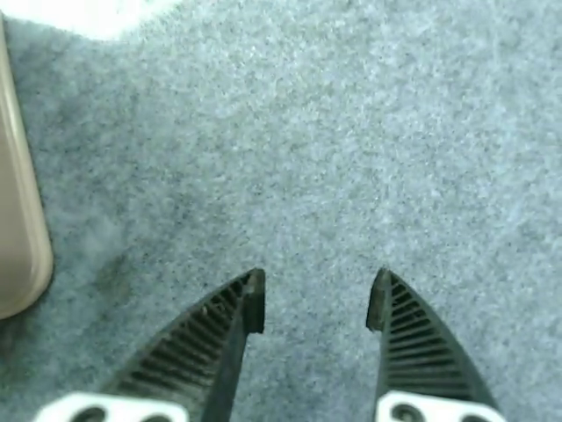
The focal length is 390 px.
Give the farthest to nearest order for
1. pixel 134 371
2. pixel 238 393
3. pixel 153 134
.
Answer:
pixel 153 134, pixel 238 393, pixel 134 371

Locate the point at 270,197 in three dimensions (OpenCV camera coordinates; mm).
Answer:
(-7, -6, 159)

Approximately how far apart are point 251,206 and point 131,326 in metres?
0.06

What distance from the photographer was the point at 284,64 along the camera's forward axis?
0.17 meters

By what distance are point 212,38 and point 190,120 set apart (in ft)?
0.13

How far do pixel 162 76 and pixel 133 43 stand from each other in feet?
0.07

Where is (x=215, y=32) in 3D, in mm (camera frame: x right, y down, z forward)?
(-32, -80, 176)

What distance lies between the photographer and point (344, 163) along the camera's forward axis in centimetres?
16.3

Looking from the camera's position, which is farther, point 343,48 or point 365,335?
point 343,48

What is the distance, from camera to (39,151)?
164 mm

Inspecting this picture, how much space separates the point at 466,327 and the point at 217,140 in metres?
0.12

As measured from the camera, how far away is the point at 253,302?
12.0 centimetres

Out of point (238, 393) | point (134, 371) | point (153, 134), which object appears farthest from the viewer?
point (153, 134)

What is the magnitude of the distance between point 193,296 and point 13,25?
14.7 centimetres

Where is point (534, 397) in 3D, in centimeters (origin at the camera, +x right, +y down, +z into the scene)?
(9.0, 6.8, 14.5)

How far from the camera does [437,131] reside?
16.8cm

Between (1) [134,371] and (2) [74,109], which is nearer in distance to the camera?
(1) [134,371]

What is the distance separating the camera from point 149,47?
17.4cm

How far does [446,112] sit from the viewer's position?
0.17 meters

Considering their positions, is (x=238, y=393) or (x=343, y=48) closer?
(x=238, y=393)

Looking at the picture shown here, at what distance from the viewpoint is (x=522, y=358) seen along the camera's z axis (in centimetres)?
14.8

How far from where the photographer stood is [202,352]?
9.5 cm

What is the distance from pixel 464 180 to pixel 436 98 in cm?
3.8
